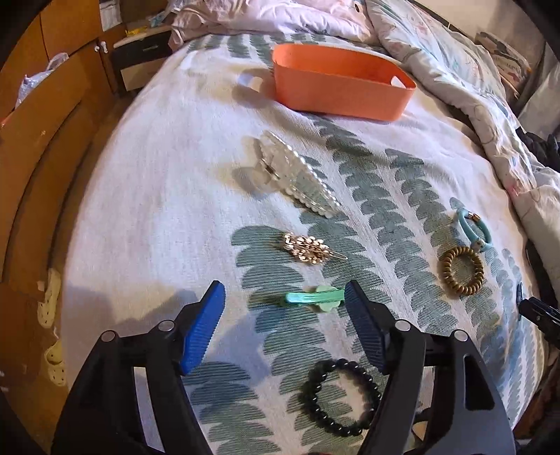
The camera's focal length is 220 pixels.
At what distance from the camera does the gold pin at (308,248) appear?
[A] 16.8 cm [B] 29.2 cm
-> [A] 16.8 cm
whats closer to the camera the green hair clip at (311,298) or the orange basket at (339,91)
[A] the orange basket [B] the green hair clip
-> [B] the green hair clip
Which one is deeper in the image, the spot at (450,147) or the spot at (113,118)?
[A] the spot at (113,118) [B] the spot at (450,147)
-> [A] the spot at (113,118)
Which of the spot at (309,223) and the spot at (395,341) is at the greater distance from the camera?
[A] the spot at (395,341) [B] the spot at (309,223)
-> [B] the spot at (309,223)
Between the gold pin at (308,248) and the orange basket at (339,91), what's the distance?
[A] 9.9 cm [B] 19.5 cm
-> [B] 19.5 cm
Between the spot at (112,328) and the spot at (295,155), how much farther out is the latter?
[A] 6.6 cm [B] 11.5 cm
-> [A] 6.6 cm
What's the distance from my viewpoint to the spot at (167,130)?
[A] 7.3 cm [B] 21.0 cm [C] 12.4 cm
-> [B] 21.0 cm
